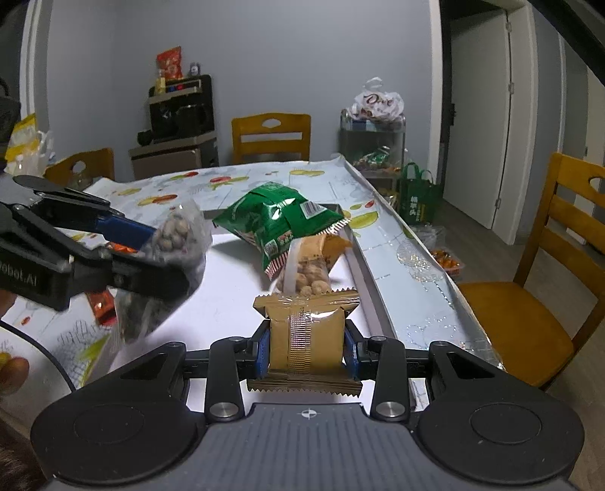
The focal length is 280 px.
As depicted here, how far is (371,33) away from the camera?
121.8 centimetres

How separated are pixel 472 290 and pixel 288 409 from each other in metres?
0.907

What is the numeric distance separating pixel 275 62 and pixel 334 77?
0.346 m

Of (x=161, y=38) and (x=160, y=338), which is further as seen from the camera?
(x=161, y=38)

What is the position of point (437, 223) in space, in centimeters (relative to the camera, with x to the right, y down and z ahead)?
(113.9, -30.8, 230.7)

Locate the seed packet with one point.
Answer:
(175, 237)

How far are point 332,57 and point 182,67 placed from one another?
89.1 cm

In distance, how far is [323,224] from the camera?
303 millimetres

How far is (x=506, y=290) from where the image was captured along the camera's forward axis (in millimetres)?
771

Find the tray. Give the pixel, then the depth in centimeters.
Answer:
[227, 287], 27.5 centimeters

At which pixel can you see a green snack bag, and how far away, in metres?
[280,219], 0.274 metres

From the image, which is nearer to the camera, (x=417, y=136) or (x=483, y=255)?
(x=417, y=136)

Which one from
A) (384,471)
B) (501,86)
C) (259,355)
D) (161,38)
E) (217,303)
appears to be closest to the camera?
(384,471)

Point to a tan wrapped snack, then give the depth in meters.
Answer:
(307, 332), 0.122 meters

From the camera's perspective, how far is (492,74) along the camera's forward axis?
64.15 inches

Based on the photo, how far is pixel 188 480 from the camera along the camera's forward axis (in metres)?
0.032

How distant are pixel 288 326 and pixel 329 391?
0.117 feet

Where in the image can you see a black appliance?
(182, 113)

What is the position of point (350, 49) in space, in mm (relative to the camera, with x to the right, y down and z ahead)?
(238, -1192, 1274)

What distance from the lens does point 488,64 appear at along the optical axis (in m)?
1.628

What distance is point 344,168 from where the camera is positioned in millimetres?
660

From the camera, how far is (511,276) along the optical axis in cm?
156.0
